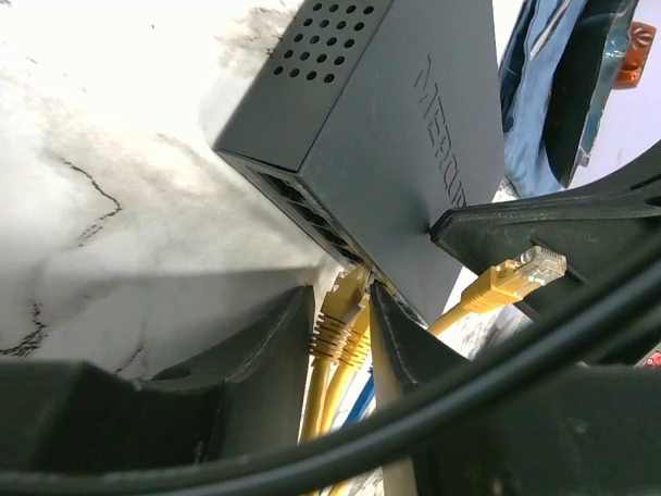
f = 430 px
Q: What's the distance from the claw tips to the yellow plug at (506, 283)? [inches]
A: I'd put it at 2.3 inches.
